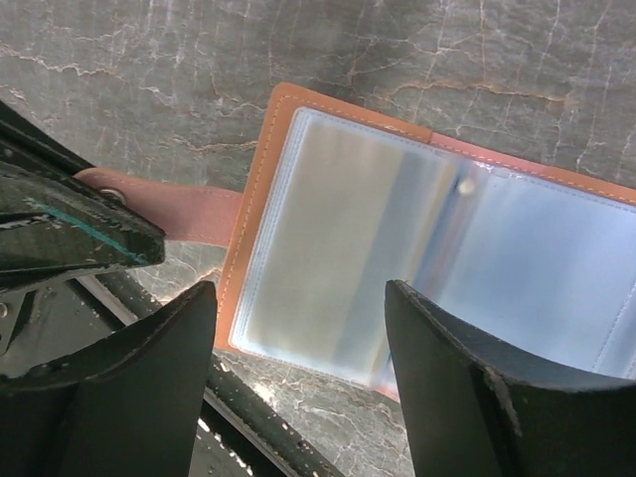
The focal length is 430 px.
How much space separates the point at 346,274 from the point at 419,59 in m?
0.09

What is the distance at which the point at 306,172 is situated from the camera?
152 mm

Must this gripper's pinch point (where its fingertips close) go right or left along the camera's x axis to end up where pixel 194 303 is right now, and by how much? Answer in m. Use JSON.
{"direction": "left", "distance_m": 0.028}

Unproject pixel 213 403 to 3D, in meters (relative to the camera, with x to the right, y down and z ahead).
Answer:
(-0.055, 0.087, 0.223)

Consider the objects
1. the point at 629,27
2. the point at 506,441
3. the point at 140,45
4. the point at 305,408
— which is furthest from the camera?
the point at 140,45

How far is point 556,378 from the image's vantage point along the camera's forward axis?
0.07 meters

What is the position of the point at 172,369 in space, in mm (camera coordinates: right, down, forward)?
(-33, 30, 96)

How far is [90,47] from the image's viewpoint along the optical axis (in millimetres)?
239

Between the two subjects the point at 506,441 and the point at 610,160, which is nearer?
the point at 506,441

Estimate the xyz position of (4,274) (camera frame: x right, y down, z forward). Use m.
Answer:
(-0.092, 0.011, 0.121)

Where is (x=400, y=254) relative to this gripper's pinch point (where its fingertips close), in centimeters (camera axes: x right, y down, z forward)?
(3.7, -1.2, 1.0)

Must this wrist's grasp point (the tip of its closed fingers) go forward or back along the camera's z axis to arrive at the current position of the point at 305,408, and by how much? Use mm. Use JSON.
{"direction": "forward", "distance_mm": 47}

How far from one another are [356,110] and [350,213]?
3.9 cm

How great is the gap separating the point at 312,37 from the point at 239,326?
12.4cm

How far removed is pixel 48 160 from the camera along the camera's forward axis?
0.379 feet

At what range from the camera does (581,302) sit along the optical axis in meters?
0.14

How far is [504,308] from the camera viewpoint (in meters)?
0.15

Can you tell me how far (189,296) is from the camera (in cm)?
12.0

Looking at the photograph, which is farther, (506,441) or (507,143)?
(507,143)

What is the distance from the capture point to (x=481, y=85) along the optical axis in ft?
0.51

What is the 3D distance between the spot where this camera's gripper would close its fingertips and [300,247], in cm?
1.7

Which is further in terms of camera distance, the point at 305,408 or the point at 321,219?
the point at 305,408

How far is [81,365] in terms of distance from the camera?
75 millimetres

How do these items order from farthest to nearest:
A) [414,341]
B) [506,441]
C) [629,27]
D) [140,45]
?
[140,45], [629,27], [414,341], [506,441]

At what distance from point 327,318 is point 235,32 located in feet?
0.45

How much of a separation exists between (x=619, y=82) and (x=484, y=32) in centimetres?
4.7

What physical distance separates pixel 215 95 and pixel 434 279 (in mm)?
133
